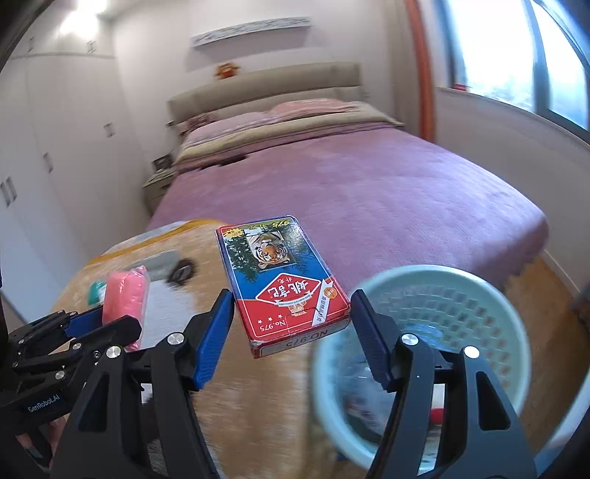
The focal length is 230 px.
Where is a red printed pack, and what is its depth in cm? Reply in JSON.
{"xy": [290, 300], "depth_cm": 11.6}
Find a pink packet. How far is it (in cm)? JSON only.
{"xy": [128, 288], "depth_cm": 13.2}
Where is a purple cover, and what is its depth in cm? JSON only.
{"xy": [379, 200], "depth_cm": 73.6}
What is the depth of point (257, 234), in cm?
14.8
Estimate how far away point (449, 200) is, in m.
0.68
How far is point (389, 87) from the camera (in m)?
1.98
